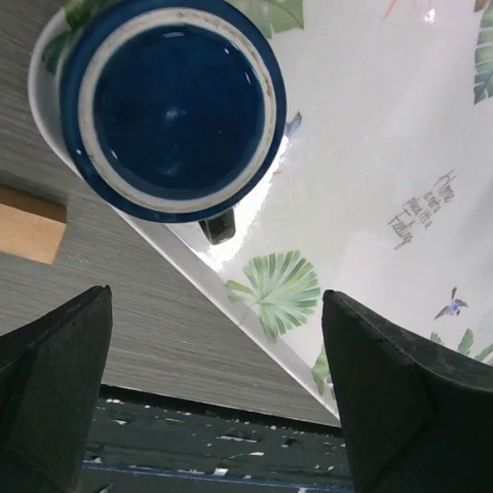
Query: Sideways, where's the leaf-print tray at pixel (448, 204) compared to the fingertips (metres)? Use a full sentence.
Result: The horizontal offset in the image from the tool tip to the leaf-print tray at pixel (448, 204) is 0.164 metres right.
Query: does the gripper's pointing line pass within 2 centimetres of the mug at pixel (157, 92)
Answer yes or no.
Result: no
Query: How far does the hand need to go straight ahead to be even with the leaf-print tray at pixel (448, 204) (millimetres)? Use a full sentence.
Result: Ignoring sideways offset, the leaf-print tray at pixel (448, 204) is ahead of the fingertips along the approach axis by 145 millimetres.
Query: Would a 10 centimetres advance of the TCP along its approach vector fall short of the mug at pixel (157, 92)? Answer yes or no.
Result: no
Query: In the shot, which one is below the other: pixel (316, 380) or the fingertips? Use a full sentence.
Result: Pixel (316, 380) appears below the fingertips in the shot.
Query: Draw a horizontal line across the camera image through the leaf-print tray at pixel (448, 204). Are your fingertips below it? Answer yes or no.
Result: Yes.
